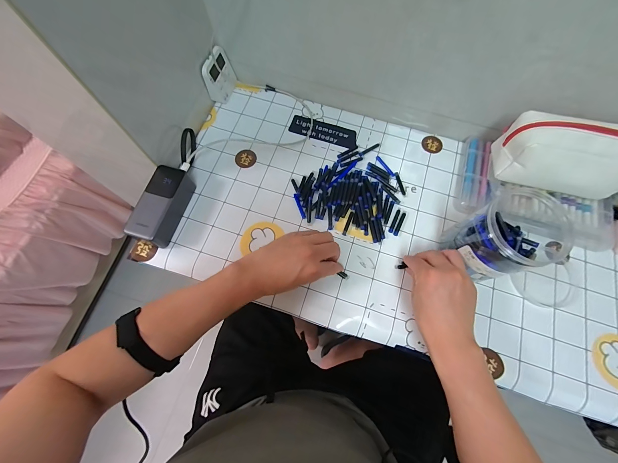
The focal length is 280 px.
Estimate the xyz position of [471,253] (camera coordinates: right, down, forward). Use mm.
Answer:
(227, 30, 384)

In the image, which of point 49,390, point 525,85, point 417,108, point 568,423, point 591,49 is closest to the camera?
point 49,390

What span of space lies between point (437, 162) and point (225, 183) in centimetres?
41.2

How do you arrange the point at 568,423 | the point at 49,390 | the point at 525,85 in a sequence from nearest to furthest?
1. the point at 49,390
2. the point at 525,85
3. the point at 568,423

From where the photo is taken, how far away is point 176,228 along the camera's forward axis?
1.569 feet

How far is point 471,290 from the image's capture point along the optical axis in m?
0.368

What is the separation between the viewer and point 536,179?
1.425 ft

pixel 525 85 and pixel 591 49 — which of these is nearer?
pixel 591 49

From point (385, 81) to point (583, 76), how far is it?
0.938 feet

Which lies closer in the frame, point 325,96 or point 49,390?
point 49,390

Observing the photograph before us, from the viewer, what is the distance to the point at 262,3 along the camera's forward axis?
444 mm

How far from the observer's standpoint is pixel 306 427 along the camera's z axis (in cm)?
35.8

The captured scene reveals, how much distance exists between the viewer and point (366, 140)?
0.551 m

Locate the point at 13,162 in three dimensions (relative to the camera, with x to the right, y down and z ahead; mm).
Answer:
(-880, -207, 819)

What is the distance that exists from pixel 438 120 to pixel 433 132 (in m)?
0.025

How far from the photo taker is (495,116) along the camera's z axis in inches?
19.46

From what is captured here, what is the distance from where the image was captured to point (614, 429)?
1.847ft

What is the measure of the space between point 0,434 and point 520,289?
0.649 m

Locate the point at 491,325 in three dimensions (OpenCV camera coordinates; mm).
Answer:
(291, 150, 441)

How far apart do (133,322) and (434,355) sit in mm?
369

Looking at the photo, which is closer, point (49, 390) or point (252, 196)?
point (49, 390)

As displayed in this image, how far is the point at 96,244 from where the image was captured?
36.56 inches

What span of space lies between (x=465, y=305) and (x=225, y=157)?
1.538 ft
